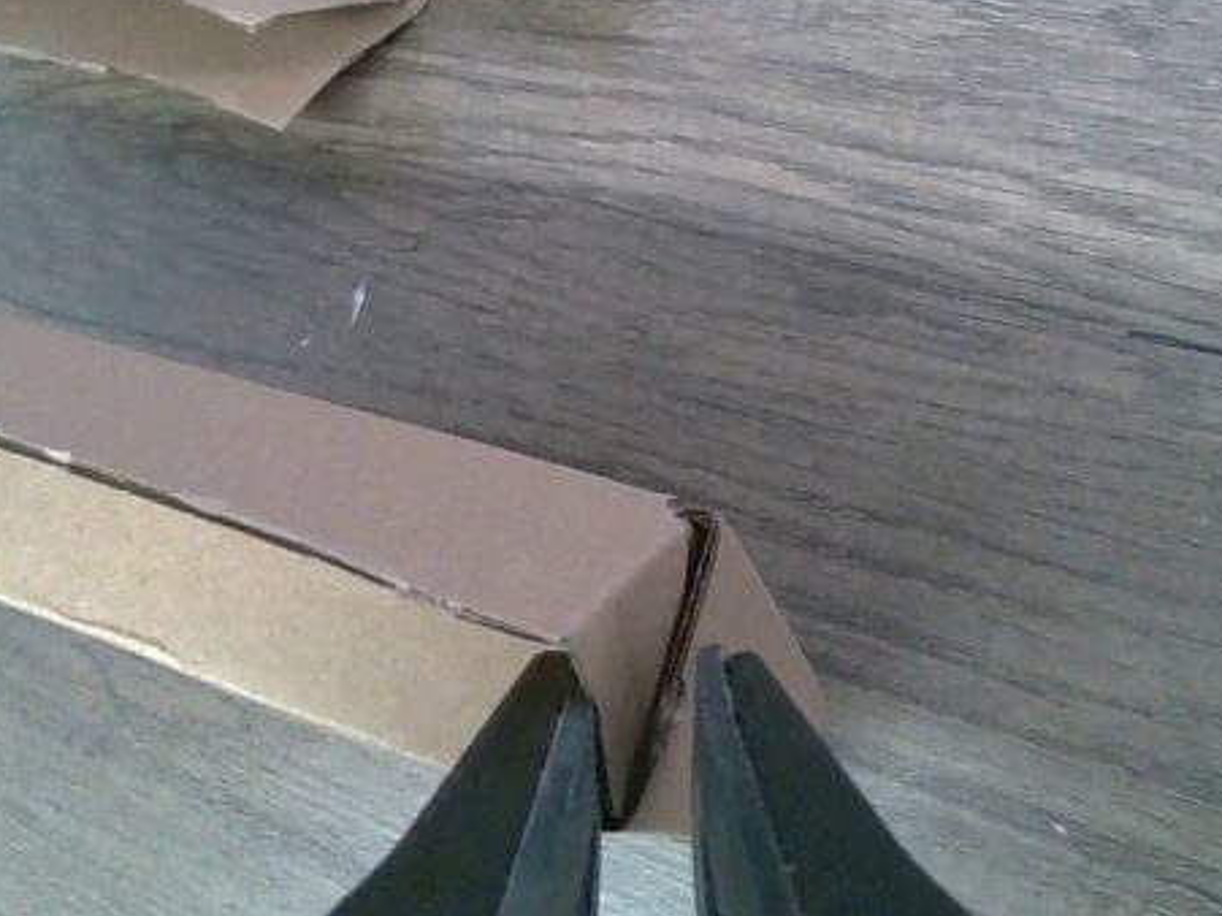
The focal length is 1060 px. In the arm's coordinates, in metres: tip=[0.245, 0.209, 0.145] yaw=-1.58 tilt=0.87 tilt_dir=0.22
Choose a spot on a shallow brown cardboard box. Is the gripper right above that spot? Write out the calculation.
Shallow brown cardboard box: pixel (342, 565)
Where the gripper would land: (646, 715)
Gap right in the image ≈ -0.024 m
Gap up in the image ≈ 0.013 m
Image right, in the arm's axes = (cos(yaw), sin(yaw)) = (cos(-1.58), sin(-1.58)) = (-0.009, -1.000)
Image up, in the arm's axes = (-sin(yaw), cos(yaw)) = (1.000, -0.009)
Move = gap right × image right + gap up × image up = -0.024 × (-0.009, -1.000) + 0.013 × (1.000, -0.009) = (0.013, 0.024) m
Target = tip + move = (0.245, 0.209) + (0.013, 0.024) = (0.258, 0.233) m
Distance to move = √(0.013² + 0.024²) = 0.027 m
Lined up (within 0.02 m)? 0.027 ≥ 0.02, so no
